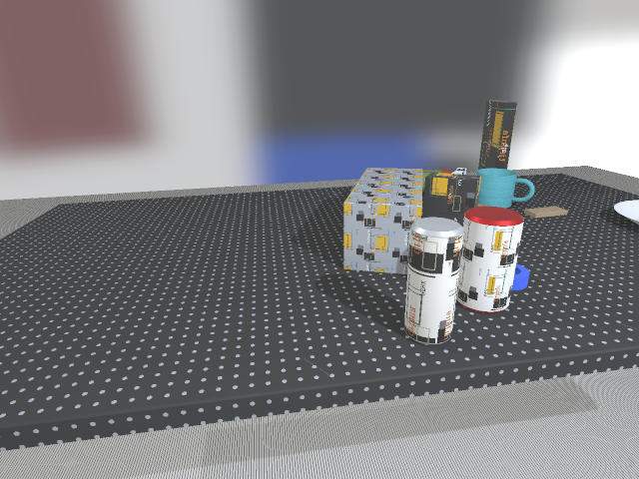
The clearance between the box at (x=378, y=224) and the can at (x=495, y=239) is 6.9 cm.
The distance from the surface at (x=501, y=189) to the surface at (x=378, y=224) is 44.1 cm.
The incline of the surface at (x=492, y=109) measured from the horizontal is 90°.
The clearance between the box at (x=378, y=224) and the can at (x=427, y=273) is 12.0 cm.
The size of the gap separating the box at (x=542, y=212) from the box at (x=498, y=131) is 12.3 cm.
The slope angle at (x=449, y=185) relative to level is 90°.
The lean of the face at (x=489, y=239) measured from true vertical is 0°.
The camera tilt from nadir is 68°.
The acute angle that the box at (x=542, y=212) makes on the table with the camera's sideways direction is 13°.
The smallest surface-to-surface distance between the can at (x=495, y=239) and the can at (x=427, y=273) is 5.1 cm.
